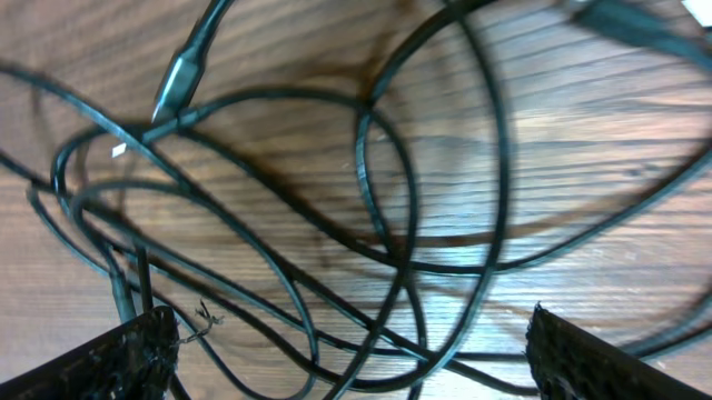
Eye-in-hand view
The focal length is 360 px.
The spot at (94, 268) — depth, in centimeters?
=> approx. 20.6 centimeters
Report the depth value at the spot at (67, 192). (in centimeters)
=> approx. 18.3 centimeters
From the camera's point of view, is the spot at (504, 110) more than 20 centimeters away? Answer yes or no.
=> no
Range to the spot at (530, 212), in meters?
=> approx. 0.149 meters
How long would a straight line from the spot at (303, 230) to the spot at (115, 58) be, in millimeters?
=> approx. 106 millimeters
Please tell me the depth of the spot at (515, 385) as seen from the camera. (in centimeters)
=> approx. 19.7 centimeters
